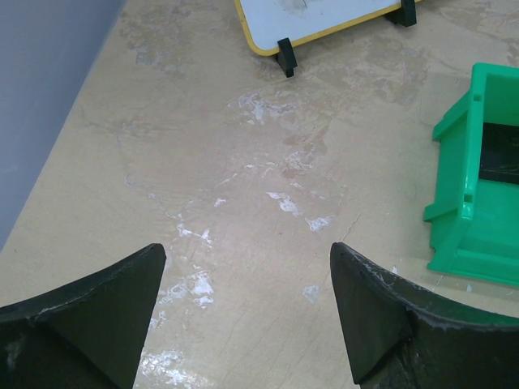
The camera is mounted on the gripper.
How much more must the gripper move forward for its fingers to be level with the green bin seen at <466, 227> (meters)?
0.065 m
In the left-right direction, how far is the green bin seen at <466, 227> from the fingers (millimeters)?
168 mm right
